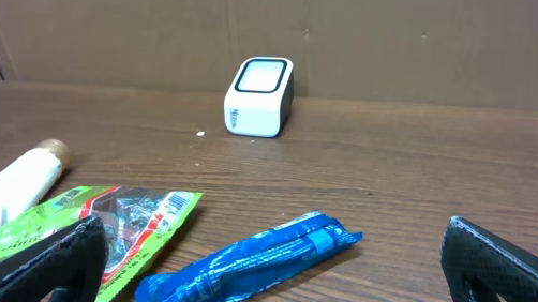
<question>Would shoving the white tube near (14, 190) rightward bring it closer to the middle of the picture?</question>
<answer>yes</answer>
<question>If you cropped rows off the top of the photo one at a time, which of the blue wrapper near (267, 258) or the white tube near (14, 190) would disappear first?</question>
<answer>the white tube</answer>
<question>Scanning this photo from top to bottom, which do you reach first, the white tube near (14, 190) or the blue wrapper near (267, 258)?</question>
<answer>the white tube</answer>
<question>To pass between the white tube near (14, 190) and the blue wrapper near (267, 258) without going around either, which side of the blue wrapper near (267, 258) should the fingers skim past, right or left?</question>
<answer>left</answer>
